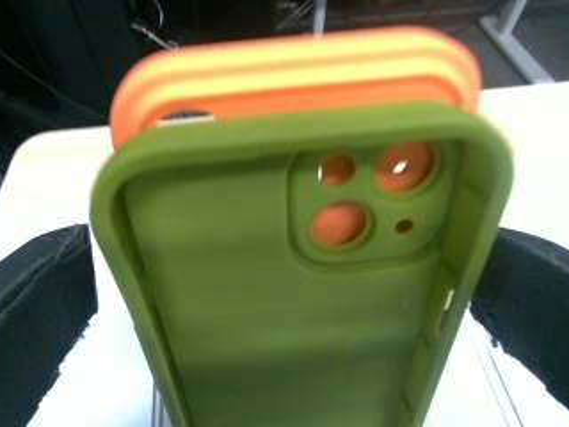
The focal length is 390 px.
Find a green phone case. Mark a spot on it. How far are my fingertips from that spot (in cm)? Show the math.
Where the fingertips would meet: at (281, 239), depth ≈ 11.4 cm
Green phone case: at (299, 294), depth ≈ 9.0 cm
Forward = object depth - fingertip depth = 9.0 - 11.4 = -2.4 cm
Right of the fingertips ≈ 0.2 cm
Down from the fingertips ≈ 1.1 cm
Total distance = sqrt(forward^2 + right^2 + down^2) = sqrt((-2.4)^2 + 0.2^2 + 1.1^2) = 2.6 cm
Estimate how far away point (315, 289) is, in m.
0.089
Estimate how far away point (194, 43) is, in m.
1.429
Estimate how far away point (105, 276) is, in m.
0.230
